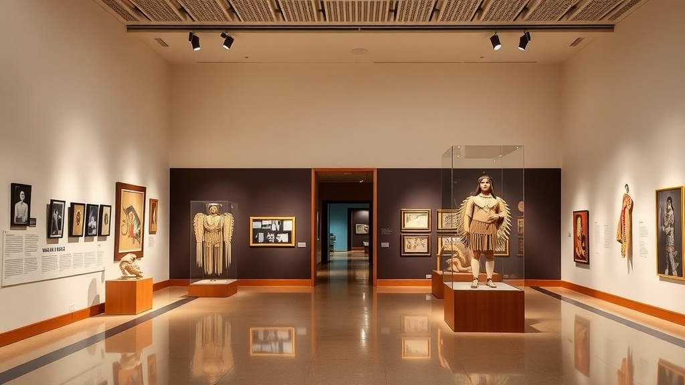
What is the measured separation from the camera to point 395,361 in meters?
6.75

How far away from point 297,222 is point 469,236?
280 inches

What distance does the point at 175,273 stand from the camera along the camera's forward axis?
15.3 meters

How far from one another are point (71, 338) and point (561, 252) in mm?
12068

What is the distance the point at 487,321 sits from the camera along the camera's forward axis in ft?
28.5

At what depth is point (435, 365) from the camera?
257 inches

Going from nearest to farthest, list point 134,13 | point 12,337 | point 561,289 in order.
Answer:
1. point 12,337
2. point 134,13
3. point 561,289

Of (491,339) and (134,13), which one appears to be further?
(134,13)

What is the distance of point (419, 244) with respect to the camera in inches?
599

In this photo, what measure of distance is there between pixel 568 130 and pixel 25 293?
501 inches

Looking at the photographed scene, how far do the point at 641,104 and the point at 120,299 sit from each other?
10.5 m

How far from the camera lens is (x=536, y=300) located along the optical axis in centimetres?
1241

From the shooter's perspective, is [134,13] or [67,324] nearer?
[67,324]

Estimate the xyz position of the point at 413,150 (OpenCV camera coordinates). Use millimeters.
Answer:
(1910, -1131, 15336)

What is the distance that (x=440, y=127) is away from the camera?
50.1ft

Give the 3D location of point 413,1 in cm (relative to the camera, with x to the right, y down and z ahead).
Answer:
(138, -374, 1109)

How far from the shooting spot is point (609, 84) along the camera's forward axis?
40.5 feet

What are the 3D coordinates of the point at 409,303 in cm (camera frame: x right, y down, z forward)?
(140, 232, 1180)

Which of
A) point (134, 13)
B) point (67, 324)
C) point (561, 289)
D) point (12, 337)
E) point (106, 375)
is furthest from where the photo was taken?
point (561, 289)

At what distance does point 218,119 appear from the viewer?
15.5m

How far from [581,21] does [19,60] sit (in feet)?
35.0

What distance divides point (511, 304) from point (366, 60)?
335 inches

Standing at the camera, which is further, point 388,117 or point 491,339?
point 388,117
